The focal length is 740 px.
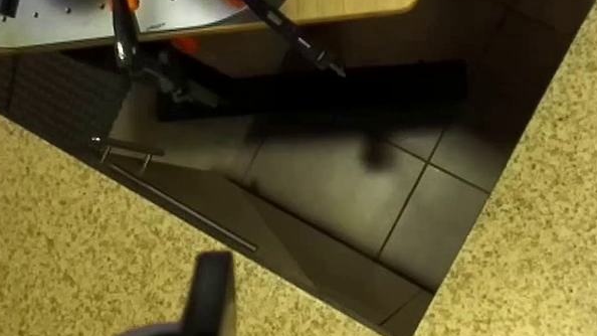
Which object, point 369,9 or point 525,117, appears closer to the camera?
point 369,9

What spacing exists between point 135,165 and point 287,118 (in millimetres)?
388

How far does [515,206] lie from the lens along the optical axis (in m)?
0.67

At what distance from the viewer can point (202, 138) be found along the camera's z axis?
1.69 metres

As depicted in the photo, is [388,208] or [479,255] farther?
[388,208]

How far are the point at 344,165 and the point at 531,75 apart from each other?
0.42 m

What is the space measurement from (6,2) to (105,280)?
31.5cm

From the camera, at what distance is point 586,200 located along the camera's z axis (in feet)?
2.16

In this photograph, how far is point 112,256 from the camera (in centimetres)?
77.7

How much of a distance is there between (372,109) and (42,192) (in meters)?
0.92

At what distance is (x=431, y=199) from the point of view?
1.54 meters

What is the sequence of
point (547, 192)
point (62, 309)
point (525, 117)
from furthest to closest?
point (525, 117), point (62, 309), point (547, 192)

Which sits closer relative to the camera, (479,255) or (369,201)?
(479,255)

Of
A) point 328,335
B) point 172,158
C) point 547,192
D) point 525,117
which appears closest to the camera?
point 547,192

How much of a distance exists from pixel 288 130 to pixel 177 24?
879 millimetres

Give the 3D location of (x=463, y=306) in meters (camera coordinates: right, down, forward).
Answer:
(0.154, 0.129, 0.678)

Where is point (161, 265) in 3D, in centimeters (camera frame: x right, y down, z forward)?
(-14.3, 10.1, 76.2)

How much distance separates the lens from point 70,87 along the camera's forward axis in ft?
5.79

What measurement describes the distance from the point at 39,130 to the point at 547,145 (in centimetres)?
139.1

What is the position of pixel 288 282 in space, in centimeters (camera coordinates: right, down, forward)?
(-0.9, 11.4, 72.6)

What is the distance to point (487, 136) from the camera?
1.53m

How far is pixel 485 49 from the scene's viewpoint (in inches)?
61.07

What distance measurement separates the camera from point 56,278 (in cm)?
79.2
